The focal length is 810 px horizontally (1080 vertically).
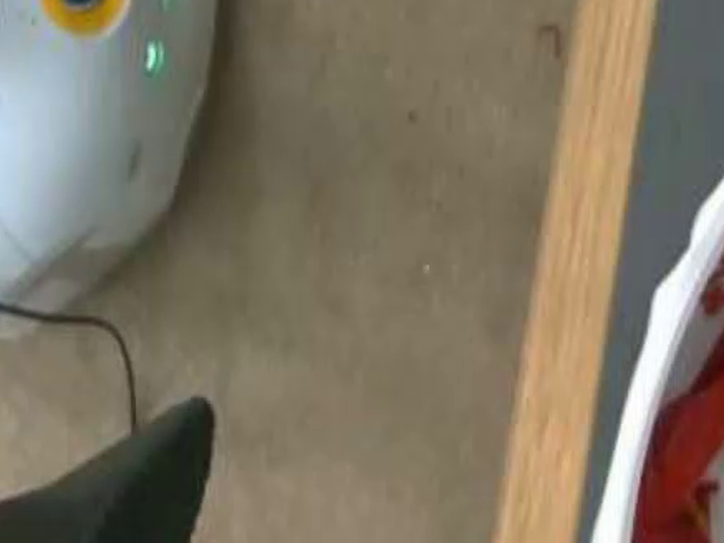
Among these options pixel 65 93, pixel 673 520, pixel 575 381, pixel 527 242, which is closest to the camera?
pixel 673 520

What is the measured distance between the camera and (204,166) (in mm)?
1103

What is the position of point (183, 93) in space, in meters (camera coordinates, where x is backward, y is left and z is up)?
(-0.933, 0.194, 0.146)

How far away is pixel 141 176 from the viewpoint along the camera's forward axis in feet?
3.018

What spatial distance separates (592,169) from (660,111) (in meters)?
0.025

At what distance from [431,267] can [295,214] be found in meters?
0.187

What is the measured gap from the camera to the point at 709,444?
220 mm

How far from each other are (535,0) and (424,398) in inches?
16.53

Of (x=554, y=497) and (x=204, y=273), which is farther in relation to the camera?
(x=204, y=273)

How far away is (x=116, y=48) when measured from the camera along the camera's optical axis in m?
0.840

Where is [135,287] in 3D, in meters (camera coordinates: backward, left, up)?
(-1.118, 0.297, -0.018)

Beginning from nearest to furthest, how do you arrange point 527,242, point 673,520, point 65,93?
point 673,520 → point 65,93 → point 527,242

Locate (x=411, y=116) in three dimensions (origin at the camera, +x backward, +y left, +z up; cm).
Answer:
(-106.7, -6.9, 15.1)

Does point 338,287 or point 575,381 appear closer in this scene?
point 575,381

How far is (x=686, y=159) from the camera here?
246 millimetres

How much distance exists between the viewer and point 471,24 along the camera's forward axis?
3.466 feet

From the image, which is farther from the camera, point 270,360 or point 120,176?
point 270,360

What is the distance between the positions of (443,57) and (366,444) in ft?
1.308

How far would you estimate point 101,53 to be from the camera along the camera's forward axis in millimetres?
835

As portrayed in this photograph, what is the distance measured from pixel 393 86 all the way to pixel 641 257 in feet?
2.756

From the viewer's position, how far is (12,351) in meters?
1.104

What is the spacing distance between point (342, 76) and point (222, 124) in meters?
0.165

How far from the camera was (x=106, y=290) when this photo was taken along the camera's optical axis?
1.124 metres
